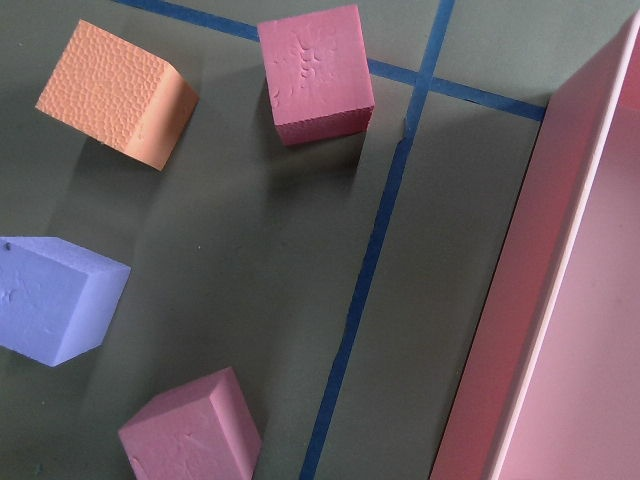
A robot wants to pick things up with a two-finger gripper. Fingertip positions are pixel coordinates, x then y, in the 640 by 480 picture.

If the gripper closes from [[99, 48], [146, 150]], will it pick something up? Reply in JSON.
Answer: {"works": false, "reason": "too_narrow"}

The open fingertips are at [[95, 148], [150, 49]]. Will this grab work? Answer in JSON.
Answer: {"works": true}

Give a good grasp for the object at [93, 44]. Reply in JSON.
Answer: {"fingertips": [[97, 156], [149, 43]]}

